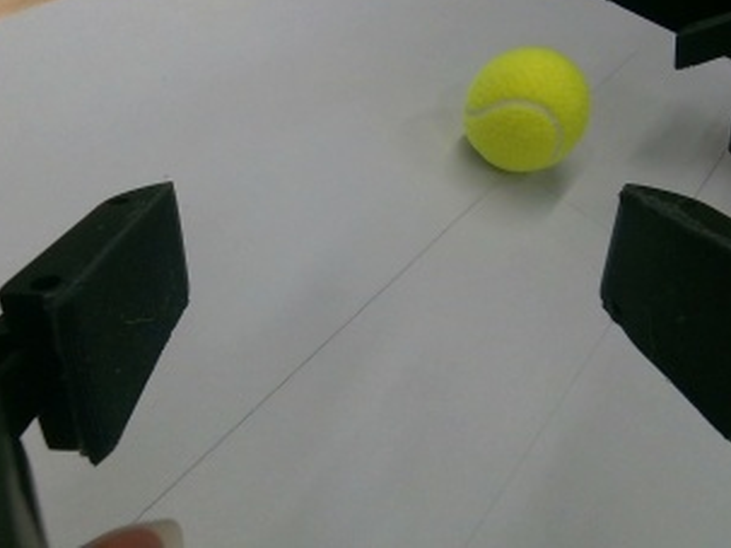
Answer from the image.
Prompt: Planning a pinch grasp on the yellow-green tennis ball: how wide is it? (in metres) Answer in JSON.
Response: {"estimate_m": 0.063}

